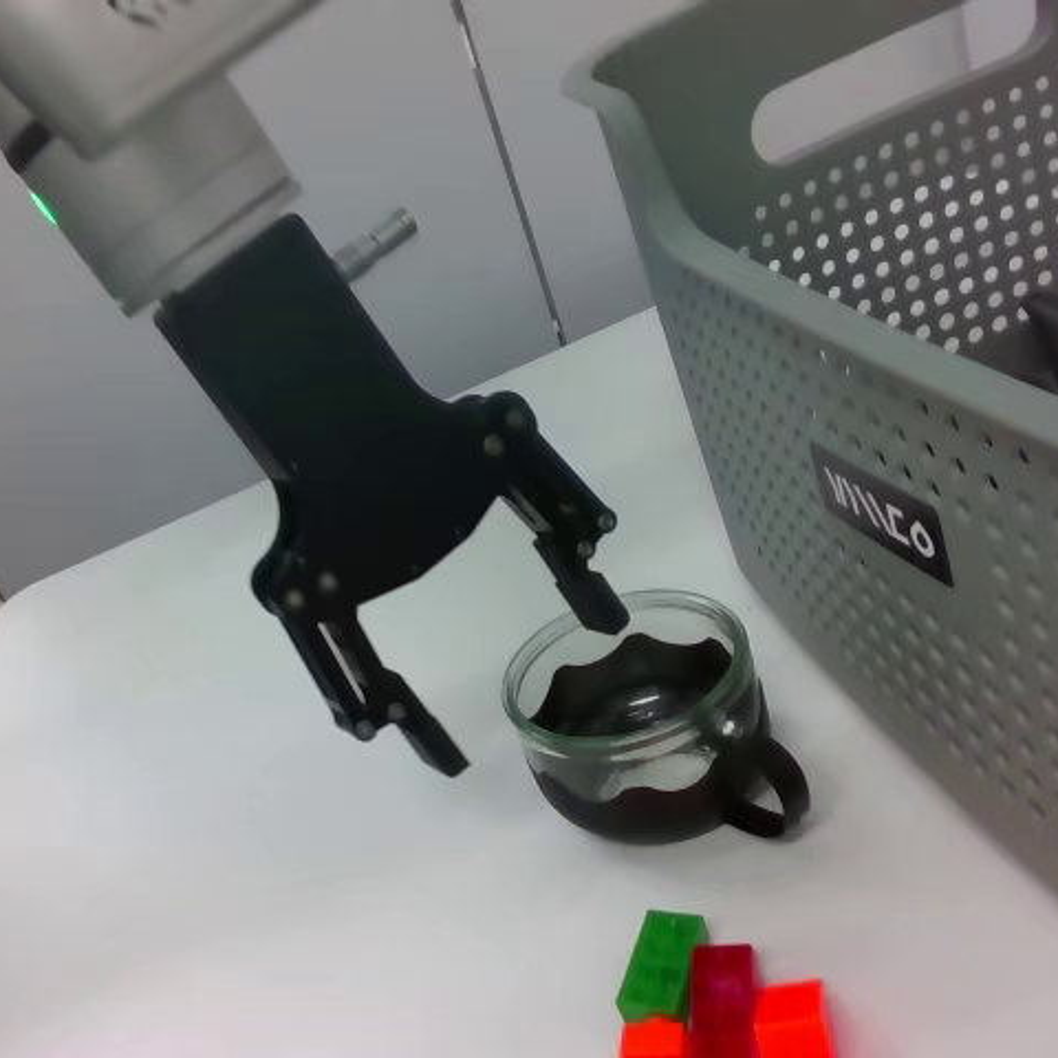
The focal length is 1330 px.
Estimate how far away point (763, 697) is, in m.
0.408
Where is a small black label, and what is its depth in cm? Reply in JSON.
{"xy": [895, 519], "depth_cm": 31.6}
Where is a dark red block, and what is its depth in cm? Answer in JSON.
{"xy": [724, 968], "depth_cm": 34.7}
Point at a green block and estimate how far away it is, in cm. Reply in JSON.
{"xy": [660, 964], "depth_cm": 35.6}
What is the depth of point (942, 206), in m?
0.486
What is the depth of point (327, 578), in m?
0.350
